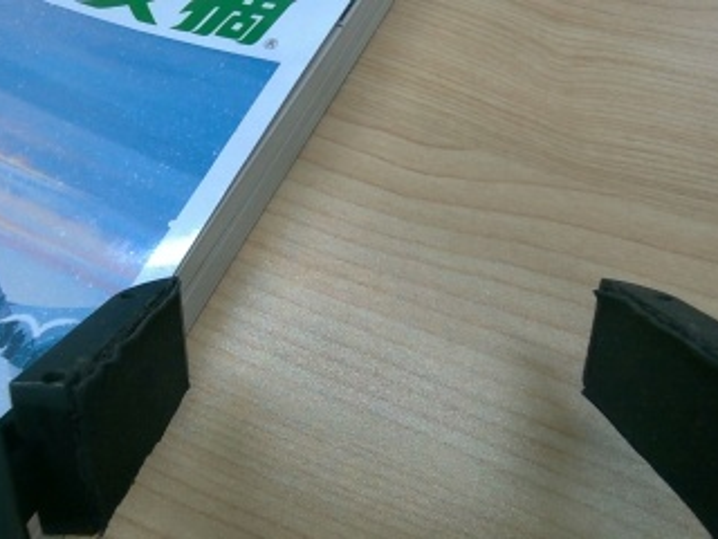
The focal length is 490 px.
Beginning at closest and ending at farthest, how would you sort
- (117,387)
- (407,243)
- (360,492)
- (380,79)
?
(117,387)
(360,492)
(407,243)
(380,79)

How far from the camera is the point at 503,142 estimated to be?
143 mm

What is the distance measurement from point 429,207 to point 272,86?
0.172 ft

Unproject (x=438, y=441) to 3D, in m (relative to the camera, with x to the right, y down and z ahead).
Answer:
(0.018, 0.038, 0.108)

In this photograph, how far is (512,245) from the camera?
12.9cm

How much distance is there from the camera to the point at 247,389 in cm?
11.3

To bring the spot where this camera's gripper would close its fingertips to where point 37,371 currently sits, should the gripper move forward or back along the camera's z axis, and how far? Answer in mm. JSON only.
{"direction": "back", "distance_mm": 53}

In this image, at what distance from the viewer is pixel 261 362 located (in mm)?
116

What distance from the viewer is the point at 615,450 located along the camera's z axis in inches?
4.22

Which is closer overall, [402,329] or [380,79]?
[402,329]

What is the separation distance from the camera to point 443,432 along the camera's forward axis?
10.9 cm

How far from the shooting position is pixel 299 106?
0.427 ft

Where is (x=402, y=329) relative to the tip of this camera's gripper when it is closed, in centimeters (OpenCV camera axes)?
(0.6, 0.6, 0.7)

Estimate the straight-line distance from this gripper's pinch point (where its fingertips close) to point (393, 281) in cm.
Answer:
1.4

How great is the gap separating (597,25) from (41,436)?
0.188 metres

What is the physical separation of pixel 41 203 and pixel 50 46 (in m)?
0.057

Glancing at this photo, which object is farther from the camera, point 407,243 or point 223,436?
point 407,243

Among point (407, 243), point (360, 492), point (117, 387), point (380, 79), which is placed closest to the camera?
point (117, 387)

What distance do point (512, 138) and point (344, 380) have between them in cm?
8.6

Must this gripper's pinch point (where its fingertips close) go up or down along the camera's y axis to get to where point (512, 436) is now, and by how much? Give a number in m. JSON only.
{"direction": "down", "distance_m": 0.028}

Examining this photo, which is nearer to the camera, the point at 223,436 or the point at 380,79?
the point at 223,436

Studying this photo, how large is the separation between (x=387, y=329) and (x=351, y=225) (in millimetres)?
31

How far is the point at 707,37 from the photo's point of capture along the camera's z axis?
16.0 centimetres

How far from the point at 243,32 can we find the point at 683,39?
139 mm

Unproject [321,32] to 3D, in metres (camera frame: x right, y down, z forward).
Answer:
(-0.010, -0.065, 0.133)

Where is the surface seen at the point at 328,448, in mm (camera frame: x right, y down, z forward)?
(-7, 40, 108)

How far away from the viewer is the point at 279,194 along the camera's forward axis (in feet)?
0.448
